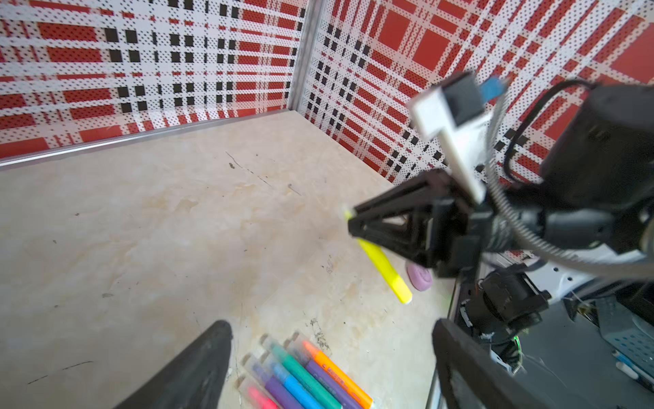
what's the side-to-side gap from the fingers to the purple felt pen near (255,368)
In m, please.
Approximately 0.096 m to the left.

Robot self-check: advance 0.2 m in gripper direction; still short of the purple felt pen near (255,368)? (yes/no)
No

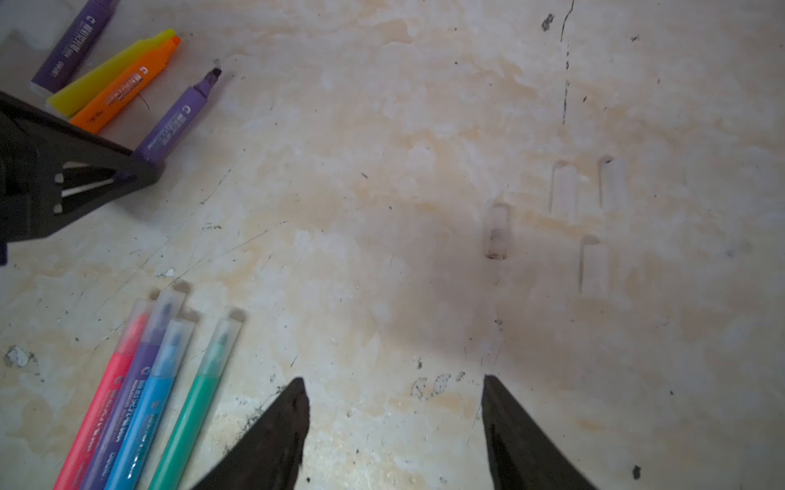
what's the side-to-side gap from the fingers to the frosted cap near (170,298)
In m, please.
Approximately 0.169 m to the left.

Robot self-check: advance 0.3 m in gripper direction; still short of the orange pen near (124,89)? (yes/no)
No

